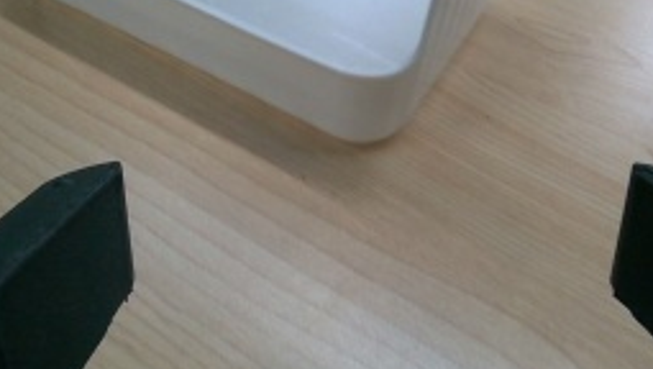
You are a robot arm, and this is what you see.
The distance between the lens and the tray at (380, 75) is 18 cm.
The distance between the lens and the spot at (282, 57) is 19 cm.
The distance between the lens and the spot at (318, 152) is 23 cm.
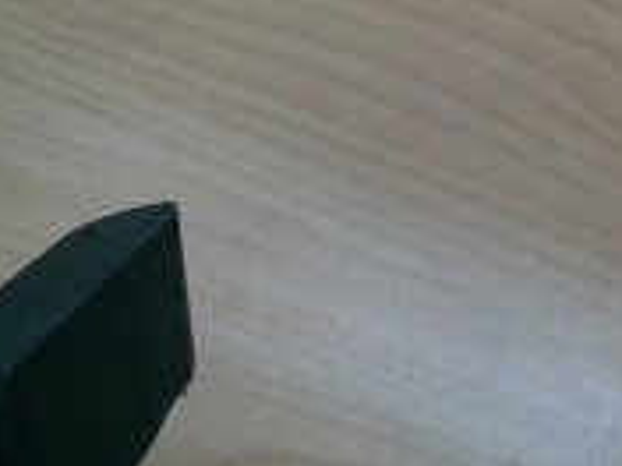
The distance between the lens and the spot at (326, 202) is 16 cm.
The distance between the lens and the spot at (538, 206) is 15 cm.
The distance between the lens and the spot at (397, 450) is 13 cm.
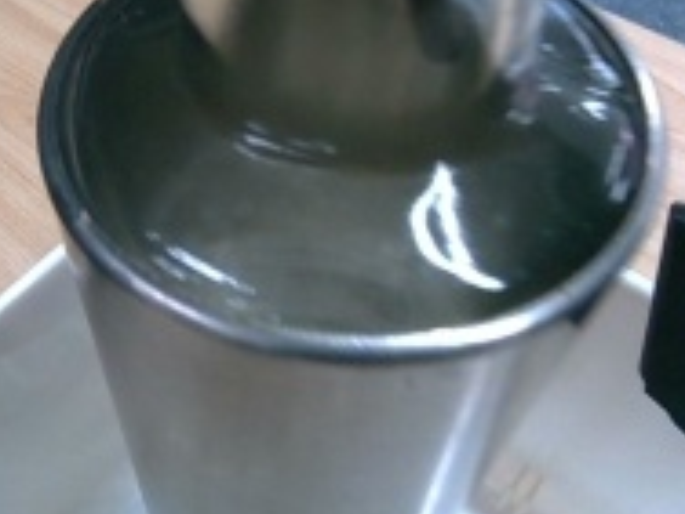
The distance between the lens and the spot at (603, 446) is 18 cm.
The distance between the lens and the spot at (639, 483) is 18 cm.
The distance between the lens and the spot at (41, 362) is 15 cm.
